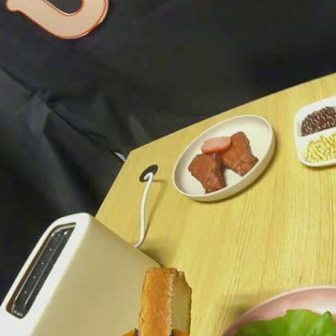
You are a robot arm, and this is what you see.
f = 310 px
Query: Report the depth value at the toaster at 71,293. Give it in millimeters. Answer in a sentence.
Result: The camera sees the toaster at 71,293 at a depth of 291 millimeters.
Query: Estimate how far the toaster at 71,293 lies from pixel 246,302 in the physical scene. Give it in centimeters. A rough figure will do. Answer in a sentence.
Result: The 3D distance between pixel 246,302 and the toaster at 71,293 comes to 19 centimeters.
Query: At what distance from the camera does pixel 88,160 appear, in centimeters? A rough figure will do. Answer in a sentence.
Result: Relative to the camera, pixel 88,160 sits at a depth of 109 centimeters.
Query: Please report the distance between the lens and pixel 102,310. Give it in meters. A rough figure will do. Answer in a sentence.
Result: Pixel 102,310 appears at a camera distance of 0.31 meters.
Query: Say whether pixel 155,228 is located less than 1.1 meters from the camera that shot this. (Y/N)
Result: Y
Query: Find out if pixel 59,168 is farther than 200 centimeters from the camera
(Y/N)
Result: N
